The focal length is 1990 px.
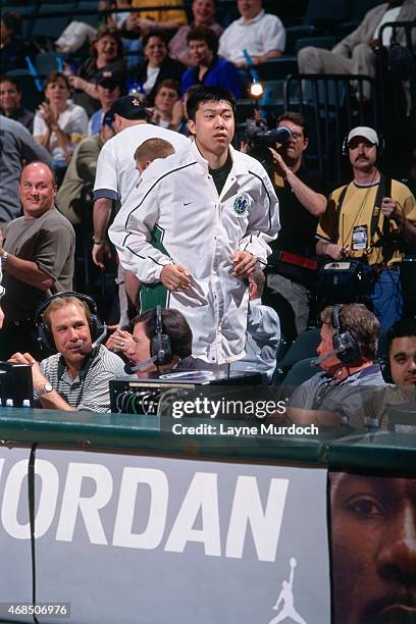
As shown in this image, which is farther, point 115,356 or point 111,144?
point 111,144

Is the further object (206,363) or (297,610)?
(206,363)

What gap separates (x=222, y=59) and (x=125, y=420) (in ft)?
22.9

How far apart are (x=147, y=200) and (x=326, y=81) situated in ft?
11.9

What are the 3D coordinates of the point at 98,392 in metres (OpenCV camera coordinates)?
(-0.41, 0.30, 7.49)

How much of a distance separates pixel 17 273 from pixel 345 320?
2.57 metres

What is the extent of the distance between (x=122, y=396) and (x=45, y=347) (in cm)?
188

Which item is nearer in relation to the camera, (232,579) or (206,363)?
(232,579)

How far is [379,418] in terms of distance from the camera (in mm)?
5979

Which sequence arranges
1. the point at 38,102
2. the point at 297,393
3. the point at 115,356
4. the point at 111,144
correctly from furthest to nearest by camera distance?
the point at 38,102 > the point at 111,144 > the point at 115,356 > the point at 297,393

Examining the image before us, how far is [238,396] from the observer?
6.06 meters

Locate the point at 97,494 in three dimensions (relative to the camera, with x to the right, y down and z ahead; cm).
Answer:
(-34, 55, 604)

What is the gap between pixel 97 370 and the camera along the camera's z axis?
758 cm

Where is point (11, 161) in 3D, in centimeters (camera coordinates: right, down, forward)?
(-113, -86, 1146)

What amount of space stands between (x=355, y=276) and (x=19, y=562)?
11.4ft

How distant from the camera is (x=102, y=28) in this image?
16101 millimetres

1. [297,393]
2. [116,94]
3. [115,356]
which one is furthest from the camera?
[116,94]

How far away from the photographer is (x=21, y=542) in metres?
6.22

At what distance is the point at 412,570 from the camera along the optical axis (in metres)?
5.34

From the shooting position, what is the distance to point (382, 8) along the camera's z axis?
13347mm

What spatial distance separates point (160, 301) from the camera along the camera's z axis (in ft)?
28.5

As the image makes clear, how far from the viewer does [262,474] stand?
5647mm

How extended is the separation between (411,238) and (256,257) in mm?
1287
